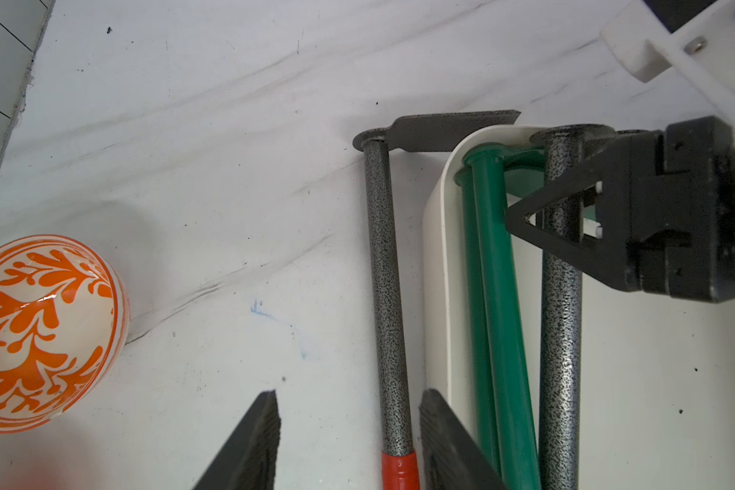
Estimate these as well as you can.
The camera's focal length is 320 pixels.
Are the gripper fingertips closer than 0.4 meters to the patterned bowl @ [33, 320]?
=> Yep.
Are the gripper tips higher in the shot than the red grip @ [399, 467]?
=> Yep.
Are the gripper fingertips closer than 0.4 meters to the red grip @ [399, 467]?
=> Yep.
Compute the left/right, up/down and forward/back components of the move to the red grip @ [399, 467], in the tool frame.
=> Right 0.046 meters, down 0.158 meters and forward 0.067 meters.
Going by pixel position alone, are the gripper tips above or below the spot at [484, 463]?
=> Above.
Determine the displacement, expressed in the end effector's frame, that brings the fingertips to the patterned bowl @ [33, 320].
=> Left 0.223 meters, down 0.083 meters and forward 0.121 meters.
